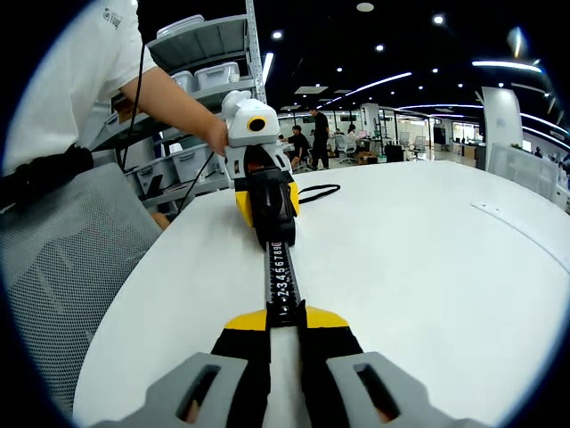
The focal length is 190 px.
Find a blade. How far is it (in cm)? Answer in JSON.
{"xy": [283, 298], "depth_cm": 12.6}
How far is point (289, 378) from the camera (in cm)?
7.9
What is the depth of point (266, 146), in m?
0.28
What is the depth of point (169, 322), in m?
0.12
